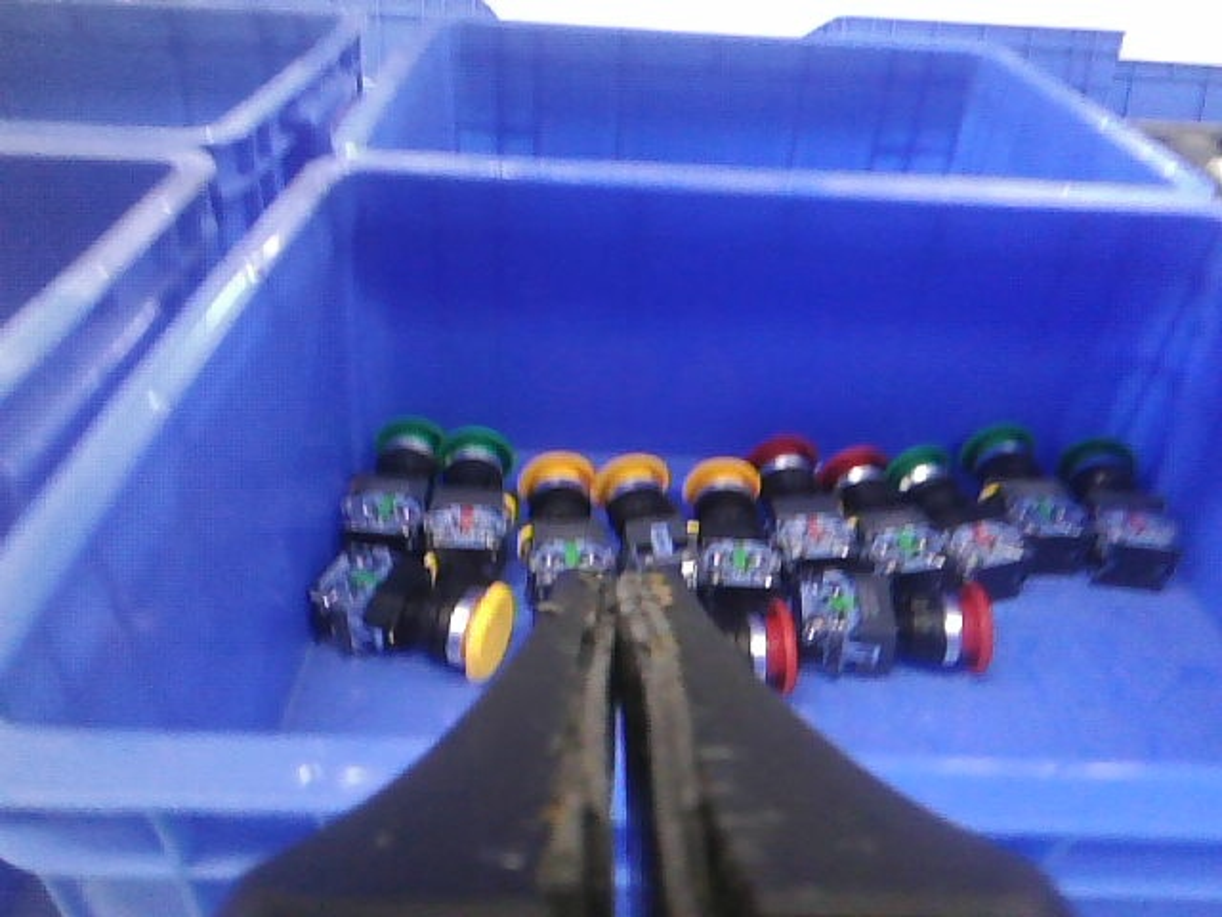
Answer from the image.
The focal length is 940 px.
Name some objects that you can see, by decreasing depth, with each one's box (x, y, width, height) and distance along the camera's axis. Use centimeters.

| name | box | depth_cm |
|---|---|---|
| blue plastic bin | [0, 0, 361, 243] | 71.3 |
| blue plastic bin | [336, 23, 871, 170] | 69.3 |
| blue plastic bin | [0, 134, 218, 403] | 31.6 |
| blue plastic bin | [0, 153, 1222, 762] | 26.3 |

